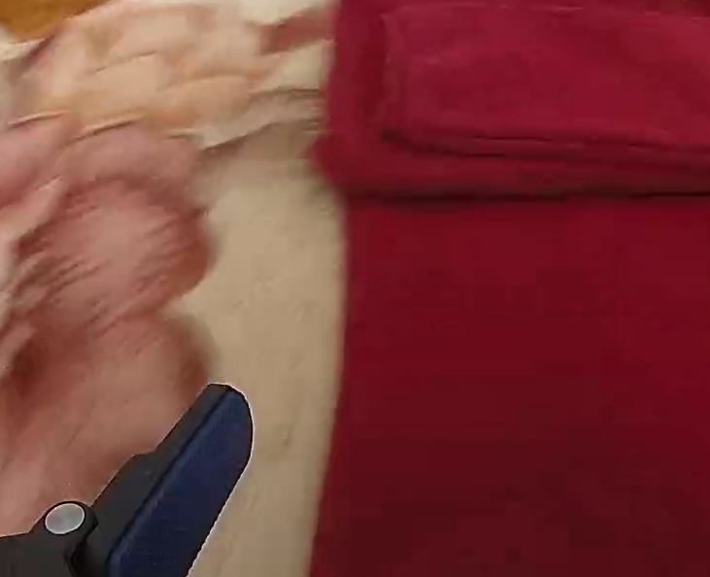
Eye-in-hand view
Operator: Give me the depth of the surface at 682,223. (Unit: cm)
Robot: 17.7cm
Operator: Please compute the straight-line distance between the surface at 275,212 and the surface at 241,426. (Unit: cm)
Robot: 11.4cm
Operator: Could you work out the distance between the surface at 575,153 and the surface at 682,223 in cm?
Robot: 4.4cm
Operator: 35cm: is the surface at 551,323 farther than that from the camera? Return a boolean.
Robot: false
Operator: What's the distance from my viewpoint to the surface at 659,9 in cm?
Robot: 26.5cm
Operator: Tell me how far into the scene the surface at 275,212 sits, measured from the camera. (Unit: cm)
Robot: 21.7cm
